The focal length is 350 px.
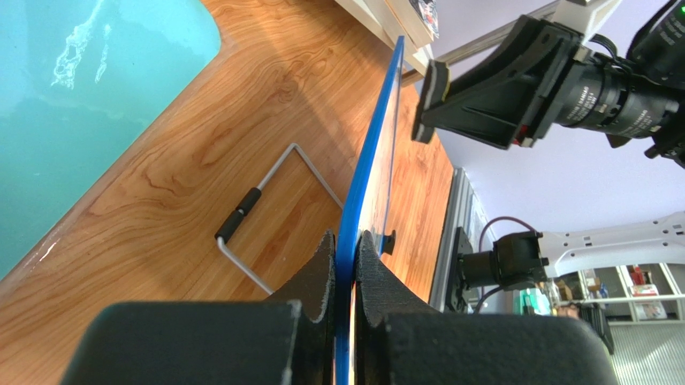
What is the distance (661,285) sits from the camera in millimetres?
3291

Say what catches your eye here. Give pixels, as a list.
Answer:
- wire stand (248, 201)

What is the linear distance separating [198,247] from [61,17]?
16.2 centimetres

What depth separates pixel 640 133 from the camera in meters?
0.308

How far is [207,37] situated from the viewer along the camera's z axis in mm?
296

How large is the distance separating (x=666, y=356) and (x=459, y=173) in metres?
3.743

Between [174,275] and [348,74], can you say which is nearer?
[174,275]

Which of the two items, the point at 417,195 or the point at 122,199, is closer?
the point at 122,199

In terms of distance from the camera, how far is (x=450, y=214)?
2.324 feet

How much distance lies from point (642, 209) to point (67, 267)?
1.025 m

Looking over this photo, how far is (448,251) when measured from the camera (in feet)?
2.052

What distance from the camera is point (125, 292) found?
19.9 centimetres

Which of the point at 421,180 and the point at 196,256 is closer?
the point at 196,256

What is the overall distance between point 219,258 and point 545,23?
0.326m

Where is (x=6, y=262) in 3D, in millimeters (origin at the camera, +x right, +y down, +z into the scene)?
(-160, 31, 161)

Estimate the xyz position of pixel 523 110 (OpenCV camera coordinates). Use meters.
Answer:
(0.147, -0.071, 0.289)

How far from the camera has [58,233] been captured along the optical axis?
0.180m

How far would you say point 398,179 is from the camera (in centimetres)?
54.4
